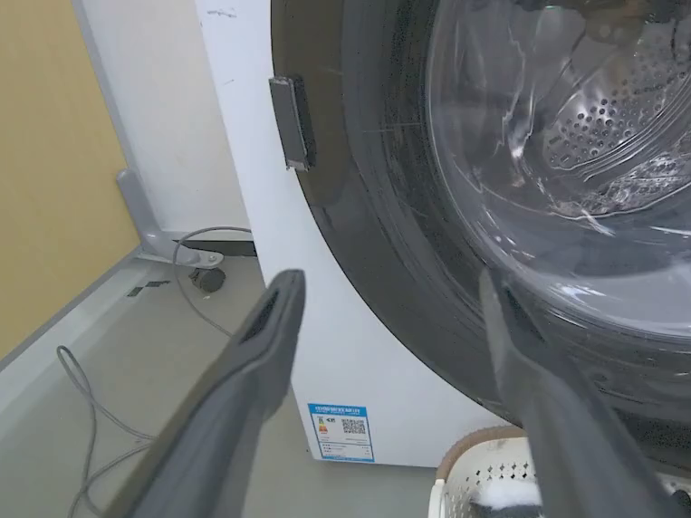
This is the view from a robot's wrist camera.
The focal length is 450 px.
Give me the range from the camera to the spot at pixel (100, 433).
72.9 cm
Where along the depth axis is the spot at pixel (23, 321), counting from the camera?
81.8 cm
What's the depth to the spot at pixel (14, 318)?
80.3 cm
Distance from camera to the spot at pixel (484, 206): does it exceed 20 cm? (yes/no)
Yes
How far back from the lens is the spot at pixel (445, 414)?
47.9 cm
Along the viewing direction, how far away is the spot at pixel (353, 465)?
60.2 cm
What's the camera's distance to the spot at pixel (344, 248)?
34.8 cm
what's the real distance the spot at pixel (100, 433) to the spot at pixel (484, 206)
68.8 cm
